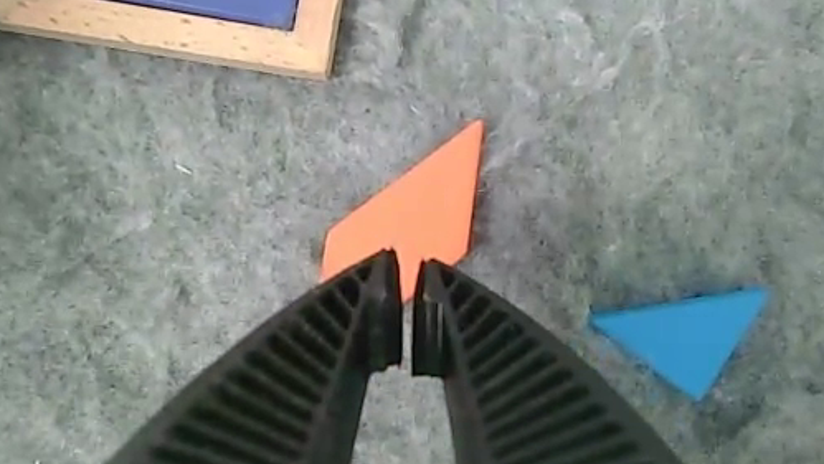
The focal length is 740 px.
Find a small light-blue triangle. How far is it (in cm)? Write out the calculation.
Location: (679, 332)
Opposite edges: (677, 301), (692, 399)
Size in the image = sqrt((692 - 677)^2 + (399 - 301)^2) = 99 px
True size: about 2.5 cm
Depth = focal length * true size / size in the image = 740 * 2.5 / 99 = 18.7 cm
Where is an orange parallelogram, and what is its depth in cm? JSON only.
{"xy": [413, 210], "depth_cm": 18.5}
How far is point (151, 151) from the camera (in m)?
0.19
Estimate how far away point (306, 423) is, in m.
0.09
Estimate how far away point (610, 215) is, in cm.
19.9
